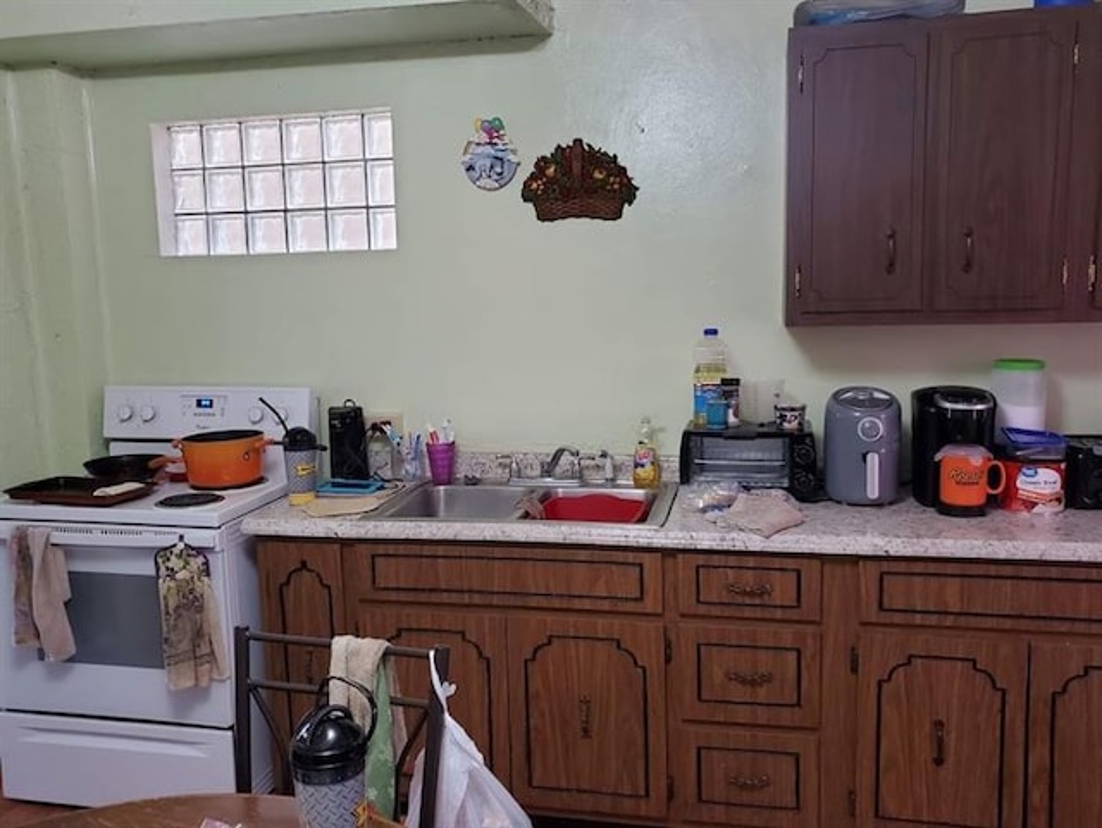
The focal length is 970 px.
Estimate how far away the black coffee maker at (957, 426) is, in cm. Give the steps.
Edge pixels: (933, 386), (933, 506)
Real size ≈ 30.0 cm
Size in pixels = 506 − 386 = 120 px
Depth = focal length × real size / size in pixels = 970 × 30.0 / 120 = 242.5 cm
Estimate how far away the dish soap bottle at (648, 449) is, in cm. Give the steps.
Edge pixels: (647, 417), (647, 489)
Real size ≈ 20.4 cm
Size in pixels = 489 − 417 = 72 px
Depth = focal length × real size / size in pixels = 970 × 20.4 / 72 = 274.8 cm
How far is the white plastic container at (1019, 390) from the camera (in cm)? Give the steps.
Edge pixels: (1020, 358), (1020, 428)
Real size ≈ 18.4 cm
Size in pixels = 428 − 358 = 70 px
Depth = focal length × real size / size in pixels = 970 × 18.4 / 70 = 255.0 cm
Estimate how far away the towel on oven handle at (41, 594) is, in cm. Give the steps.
Edge pixels: (36, 526), (44, 660)
Real size ≈ 35.6 cm
Size in pixels = √((44 − 36)² + (660 − 526)²) = 134 px
Depth = focal length × real size / size in pixels = 970 × 35.6 / 134 = 257.7 cm
